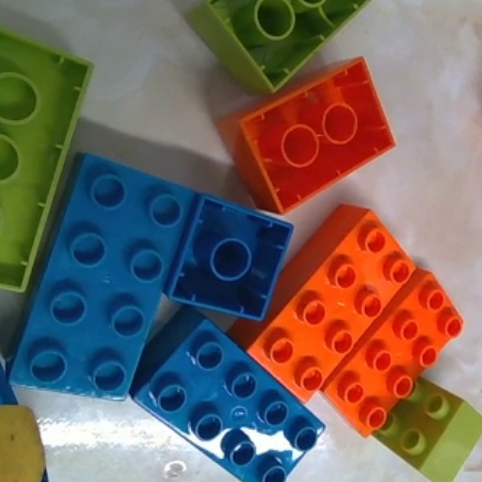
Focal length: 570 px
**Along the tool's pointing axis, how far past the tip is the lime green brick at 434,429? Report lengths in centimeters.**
9.2 centimeters.

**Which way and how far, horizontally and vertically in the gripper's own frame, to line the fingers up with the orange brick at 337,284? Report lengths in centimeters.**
Right by 0.4 centimeters / down by 2.6 centimeters.

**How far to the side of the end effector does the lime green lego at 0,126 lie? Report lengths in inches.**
Left by 3.3 inches.

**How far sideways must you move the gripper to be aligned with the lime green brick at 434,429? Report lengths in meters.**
Right by 0.042 meters.

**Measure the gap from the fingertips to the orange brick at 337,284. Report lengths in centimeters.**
9.7 centimeters.

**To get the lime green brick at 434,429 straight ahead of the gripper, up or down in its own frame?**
Down.

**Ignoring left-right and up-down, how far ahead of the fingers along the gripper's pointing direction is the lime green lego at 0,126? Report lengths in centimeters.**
7.1 centimeters.

